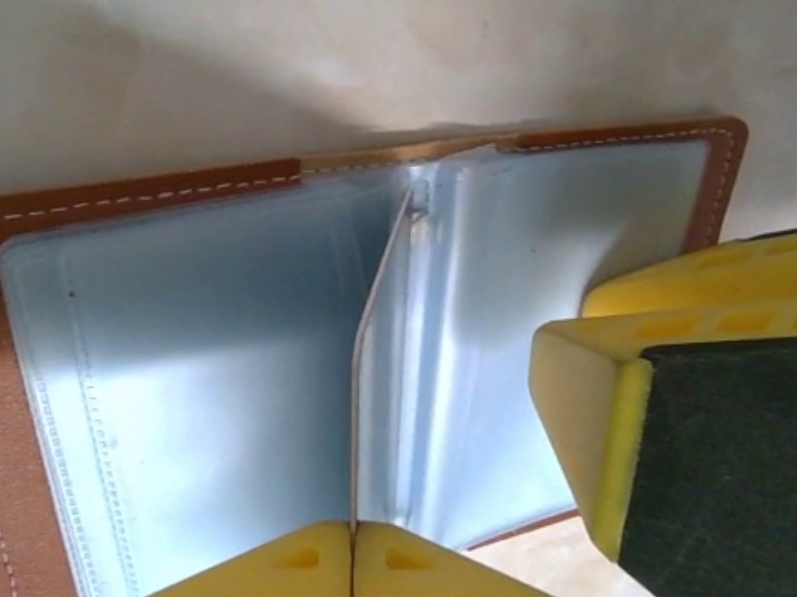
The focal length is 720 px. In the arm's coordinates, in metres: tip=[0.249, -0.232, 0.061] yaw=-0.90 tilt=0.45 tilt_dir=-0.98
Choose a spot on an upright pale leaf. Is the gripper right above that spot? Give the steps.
Upright pale leaf: pixel (387, 328)
Spot straight below the gripper: (242, 377)
Gap right in the image ≈ 0.030 m
Gap up in the image ≈ 0.003 m
Image right, in the arm's axes = (cos(yaw), sin(yaw)) = (cos(-0.90), sin(-0.90)) = (0.622, -0.783)
Image up, in the arm's axes = (-sin(yaw), cos(yaw)) = (0.783, 0.622)
Move = gap right · image right + gap up · image up = 0.030 · (0.622, -0.783) + 0.003 · (0.783, 0.622) = (0.021, -0.022) m
Target = tip + move = (0.249, -0.232) + (0.021, -0.022) = (0.270, -0.254) m
Distance to move = √(0.021² + (-0.022)²) = 0.030 m
Lined up (within 0.02 m)? 0.030 ≥ 0.02, so no
